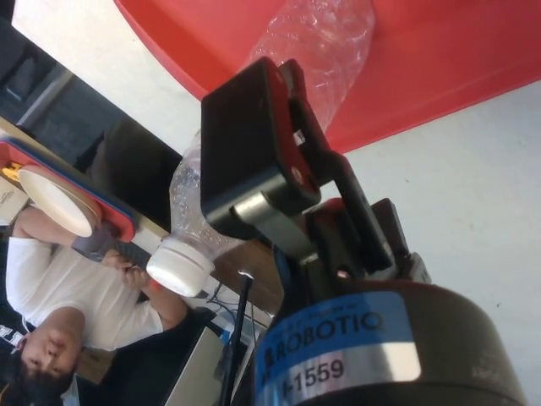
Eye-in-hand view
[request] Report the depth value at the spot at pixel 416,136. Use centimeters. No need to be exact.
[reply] roughly 44 cm
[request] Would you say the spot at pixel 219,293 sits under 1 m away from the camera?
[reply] no
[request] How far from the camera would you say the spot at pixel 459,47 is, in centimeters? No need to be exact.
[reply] roughly 34 cm
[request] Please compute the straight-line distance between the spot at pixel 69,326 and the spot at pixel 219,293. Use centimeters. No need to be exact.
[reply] roughly 46 cm
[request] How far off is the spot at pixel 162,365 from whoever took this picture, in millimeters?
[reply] roughly 1898 mm
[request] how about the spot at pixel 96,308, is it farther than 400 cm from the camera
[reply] no
